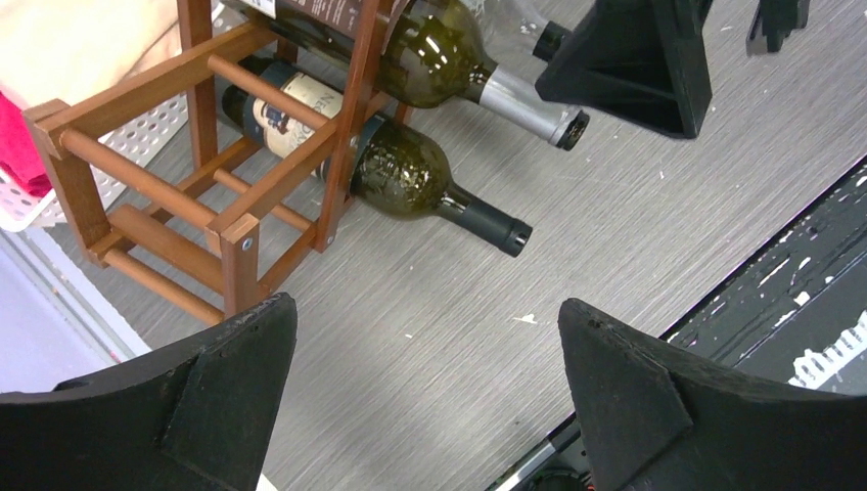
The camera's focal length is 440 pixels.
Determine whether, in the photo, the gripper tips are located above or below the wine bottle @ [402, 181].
below
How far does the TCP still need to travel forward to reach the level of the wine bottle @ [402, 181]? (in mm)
177 mm
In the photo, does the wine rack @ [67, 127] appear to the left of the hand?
yes
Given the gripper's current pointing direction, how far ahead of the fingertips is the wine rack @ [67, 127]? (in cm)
11.4 cm
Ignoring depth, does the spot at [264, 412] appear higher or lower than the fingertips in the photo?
lower
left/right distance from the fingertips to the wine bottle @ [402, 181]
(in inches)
0.8 in to the left
